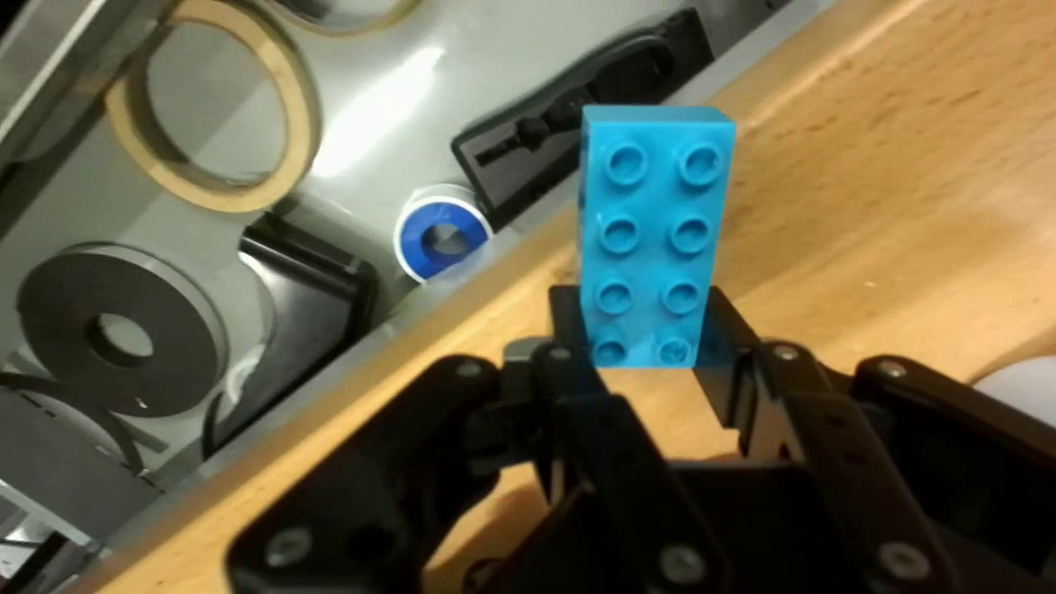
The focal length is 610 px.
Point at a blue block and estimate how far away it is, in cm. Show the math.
Pixel: (652, 230)
Opposite edges: (650, 368), (659, 106)
Apparent size = sqrt((659 - 650)^2 + (368 - 106)^2) = 262 px
Actual size ≈ 6.6 cm
Distance = focal length * actual size / apparent size = 610 * 6.6 / 262 = 15.4 cm
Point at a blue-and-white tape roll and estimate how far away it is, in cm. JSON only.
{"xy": [416, 241], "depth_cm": 31.3}
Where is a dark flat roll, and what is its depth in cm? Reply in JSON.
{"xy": [61, 322], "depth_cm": 38.1}
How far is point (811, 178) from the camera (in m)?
0.167
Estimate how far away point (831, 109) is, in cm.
15.9
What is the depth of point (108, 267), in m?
0.361
